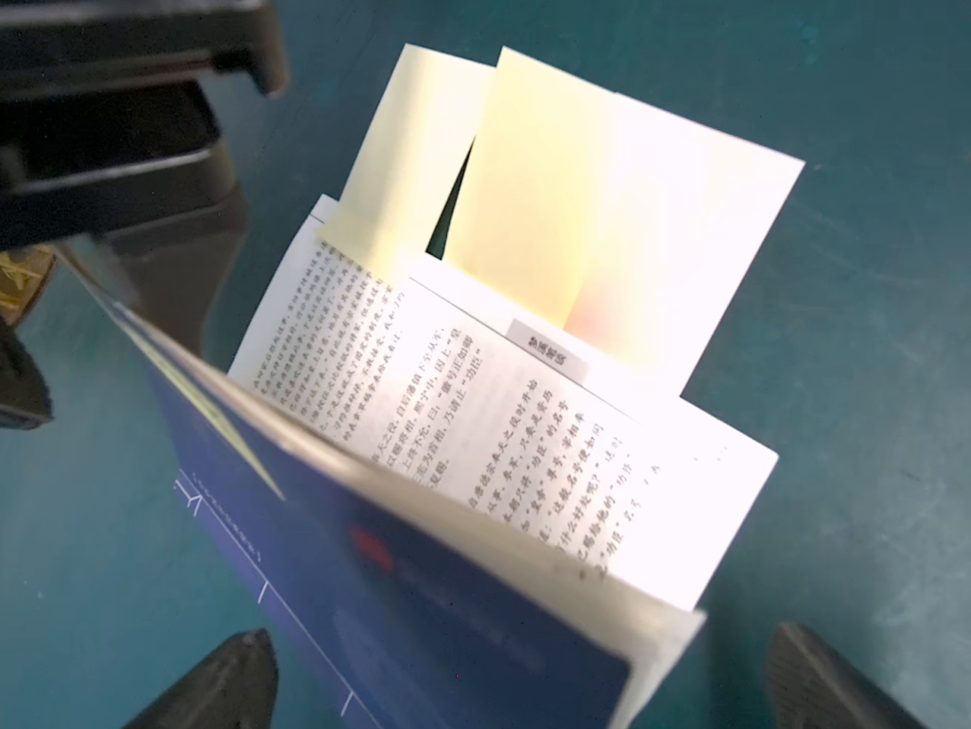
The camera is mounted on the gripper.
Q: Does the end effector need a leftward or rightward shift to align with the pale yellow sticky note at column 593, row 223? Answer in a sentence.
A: The side of the gripper that the pale yellow sticky note at column 593, row 223 is on is the right.
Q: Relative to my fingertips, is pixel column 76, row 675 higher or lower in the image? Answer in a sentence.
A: In the image, pixel column 76, row 675 appears lower than the fingertips.
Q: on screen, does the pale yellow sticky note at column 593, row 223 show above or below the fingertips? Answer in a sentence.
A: In the photo, the pale yellow sticky note at column 593, row 223 is above the fingertips.
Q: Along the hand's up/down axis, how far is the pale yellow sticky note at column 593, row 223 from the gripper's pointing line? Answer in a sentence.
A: The gripper's vertical error to the pale yellow sticky note at column 593, row 223, expressed in its own frame, is 4.3 cm up.
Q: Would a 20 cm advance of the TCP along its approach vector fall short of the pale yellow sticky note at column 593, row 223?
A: No.
